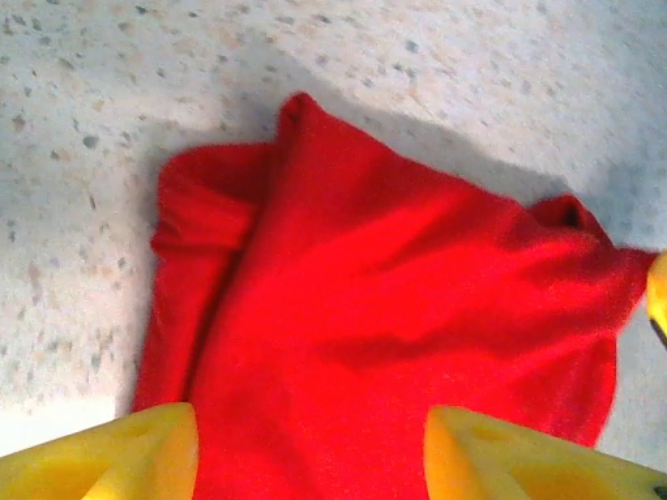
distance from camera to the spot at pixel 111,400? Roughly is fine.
14 cm
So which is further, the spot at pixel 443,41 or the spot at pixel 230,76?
The spot at pixel 443,41
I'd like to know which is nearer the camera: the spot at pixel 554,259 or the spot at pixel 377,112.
The spot at pixel 377,112
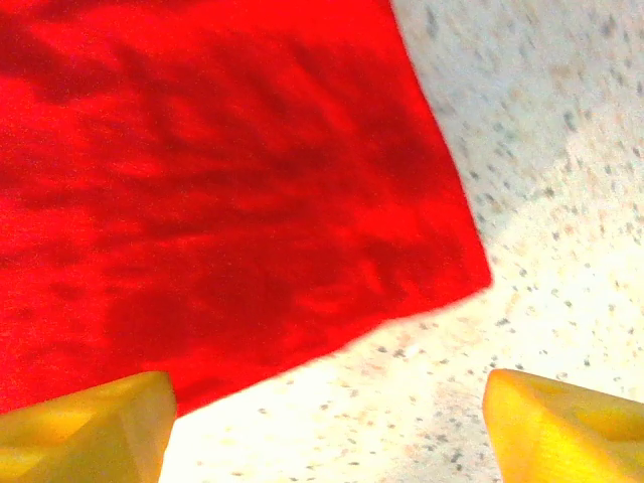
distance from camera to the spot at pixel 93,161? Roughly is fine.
11 cm
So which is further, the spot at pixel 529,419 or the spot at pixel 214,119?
The spot at pixel 214,119
